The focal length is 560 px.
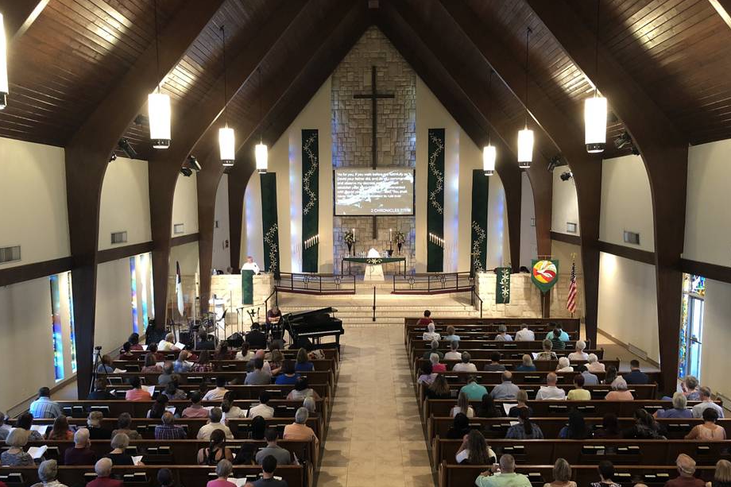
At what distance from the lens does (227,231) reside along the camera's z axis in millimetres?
20225

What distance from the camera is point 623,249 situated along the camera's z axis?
11.9 metres

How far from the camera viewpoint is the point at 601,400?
7.37 m

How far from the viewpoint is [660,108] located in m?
9.24

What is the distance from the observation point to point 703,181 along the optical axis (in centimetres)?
920

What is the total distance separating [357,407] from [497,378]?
2.31 m

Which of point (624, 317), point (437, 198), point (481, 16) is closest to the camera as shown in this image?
point (481, 16)

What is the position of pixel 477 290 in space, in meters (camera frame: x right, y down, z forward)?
(3.17, 1.32, 15.73)

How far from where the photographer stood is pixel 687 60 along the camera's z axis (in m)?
7.60

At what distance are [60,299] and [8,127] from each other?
429 cm

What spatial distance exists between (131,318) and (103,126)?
253 inches

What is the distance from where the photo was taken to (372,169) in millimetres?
20140

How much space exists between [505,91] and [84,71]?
9.49 m

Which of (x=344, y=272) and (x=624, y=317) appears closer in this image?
(x=624, y=317)

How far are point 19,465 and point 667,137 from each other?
33.5 ft

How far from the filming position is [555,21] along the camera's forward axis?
8927mm

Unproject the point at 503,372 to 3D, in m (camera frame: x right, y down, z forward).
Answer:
(1.85, 1.73, 7.48)

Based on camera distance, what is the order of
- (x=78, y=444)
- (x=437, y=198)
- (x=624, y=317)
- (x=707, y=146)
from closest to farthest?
1. (x=78, y=444)
2. (x=707, y=146)
3. (x=624, y=317)
4. (x=437, y=198)

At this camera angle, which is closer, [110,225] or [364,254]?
[110,225]

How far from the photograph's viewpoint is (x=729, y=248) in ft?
28.0

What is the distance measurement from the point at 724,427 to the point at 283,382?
541cm

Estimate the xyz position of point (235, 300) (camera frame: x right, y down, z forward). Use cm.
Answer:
(-371, 163, 1593)

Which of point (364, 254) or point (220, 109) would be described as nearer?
point (220, 109)
